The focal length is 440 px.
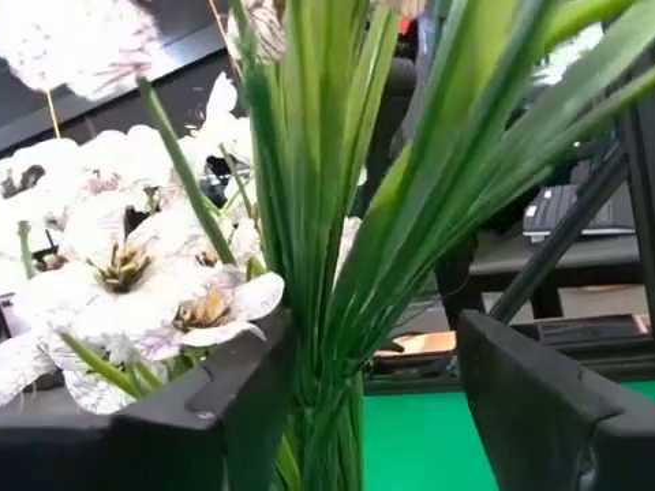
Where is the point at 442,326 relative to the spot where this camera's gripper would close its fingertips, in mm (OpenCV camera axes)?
(192, 125, 670)

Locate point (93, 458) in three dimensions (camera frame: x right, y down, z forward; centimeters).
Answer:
(-2.0, 1.8, 3.7)

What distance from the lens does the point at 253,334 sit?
8.6 centimetres

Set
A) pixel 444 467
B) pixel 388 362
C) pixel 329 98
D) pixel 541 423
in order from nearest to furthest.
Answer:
1. pixel 541 423
2. pixel 329 98
3. pixel 444 467
4. pixel 388 362

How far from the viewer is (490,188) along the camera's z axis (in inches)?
3.79

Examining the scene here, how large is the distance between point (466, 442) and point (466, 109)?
407 millimetres

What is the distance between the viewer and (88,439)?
0.037m

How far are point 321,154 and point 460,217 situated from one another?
0.034 meters

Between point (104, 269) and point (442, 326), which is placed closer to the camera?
point (104, 269)

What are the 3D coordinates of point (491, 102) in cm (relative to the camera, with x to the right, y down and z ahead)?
(3.2, -2.8, 8.5)

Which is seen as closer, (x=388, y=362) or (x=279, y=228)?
(x=279, y=228)

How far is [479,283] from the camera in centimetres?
75.5

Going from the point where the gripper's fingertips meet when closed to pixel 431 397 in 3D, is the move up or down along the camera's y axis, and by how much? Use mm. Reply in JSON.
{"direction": "down", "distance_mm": 157}

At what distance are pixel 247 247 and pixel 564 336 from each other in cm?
52.7

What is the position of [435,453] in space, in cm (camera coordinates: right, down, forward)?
(10.3, 19.8, 41.3)

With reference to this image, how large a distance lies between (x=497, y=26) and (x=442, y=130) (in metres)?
0.021

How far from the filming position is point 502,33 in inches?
3.23

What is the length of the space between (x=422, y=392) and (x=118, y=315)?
47.0cm

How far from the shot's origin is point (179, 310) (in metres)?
0.107

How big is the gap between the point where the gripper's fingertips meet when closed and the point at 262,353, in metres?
0.040

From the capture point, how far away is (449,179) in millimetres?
91

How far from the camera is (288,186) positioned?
100 millimetres

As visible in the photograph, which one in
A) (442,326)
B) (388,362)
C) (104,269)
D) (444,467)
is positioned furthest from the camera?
(442,326)

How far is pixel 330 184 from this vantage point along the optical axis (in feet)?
0.322

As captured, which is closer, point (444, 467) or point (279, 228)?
point (279, 228)

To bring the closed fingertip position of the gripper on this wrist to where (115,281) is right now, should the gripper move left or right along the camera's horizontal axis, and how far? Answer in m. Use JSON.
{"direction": "left", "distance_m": 0.069}

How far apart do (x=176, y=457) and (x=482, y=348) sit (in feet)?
0.206
